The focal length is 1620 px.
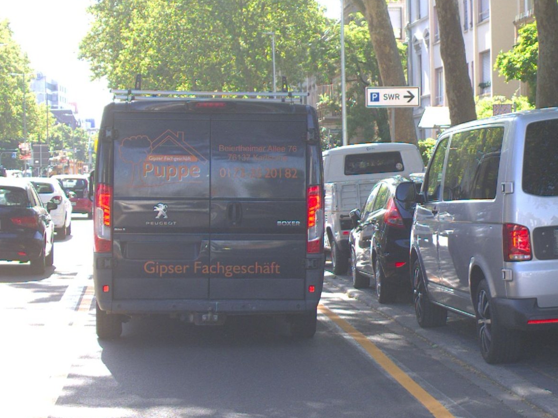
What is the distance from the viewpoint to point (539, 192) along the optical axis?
465 inches

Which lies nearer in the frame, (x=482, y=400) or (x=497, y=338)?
(x=482, y=400)

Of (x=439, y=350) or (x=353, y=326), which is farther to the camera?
(x=353, y=326)

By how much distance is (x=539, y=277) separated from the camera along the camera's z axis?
1171cm

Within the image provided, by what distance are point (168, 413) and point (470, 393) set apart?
7.29 ft

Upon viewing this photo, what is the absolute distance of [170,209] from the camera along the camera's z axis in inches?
533

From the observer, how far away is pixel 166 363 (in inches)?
512

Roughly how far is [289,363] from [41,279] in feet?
33.1

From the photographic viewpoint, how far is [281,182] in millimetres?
13730

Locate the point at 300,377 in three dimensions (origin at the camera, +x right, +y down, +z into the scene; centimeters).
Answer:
(16, 126, 1212)

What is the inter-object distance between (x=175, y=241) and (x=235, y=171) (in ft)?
2.57

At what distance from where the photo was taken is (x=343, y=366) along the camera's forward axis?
12821 millimetres

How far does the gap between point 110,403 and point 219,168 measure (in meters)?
3.40

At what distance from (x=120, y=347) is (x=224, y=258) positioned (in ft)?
4.33

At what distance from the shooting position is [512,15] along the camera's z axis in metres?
60.6

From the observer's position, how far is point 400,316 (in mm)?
17170

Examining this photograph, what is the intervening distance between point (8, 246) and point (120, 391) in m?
12.5

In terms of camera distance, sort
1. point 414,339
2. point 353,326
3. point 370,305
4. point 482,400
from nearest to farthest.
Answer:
1. point 482,400
2. point 414,339
3. point 353,326
4. point 370,305

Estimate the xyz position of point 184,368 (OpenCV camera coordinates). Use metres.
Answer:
(-0.74, 1.24, 12.71)

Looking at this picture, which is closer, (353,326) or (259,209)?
(259,209)

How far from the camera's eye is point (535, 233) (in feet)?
38.5

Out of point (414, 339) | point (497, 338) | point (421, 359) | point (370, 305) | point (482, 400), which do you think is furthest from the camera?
point (370, 305)

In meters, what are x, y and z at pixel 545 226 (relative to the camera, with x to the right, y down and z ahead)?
(1.95, 0.13, 11.76)
